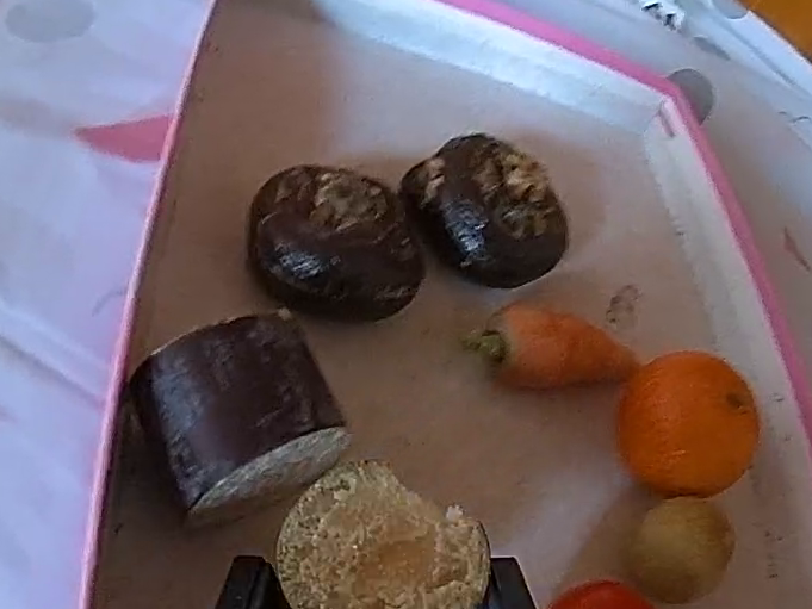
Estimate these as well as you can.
- Turn the picture a quarter turn clockwise: would the small carrot @ (539, 347) be above or below the orange @ (685, 422)?
[A] above
[B] below
- A
- Which way would a fan aimed from the orange @ (685, 422) at the small carrot @ (539, 347) push the air, left or right as seen by the camera?
[A] right
[B] left
- B
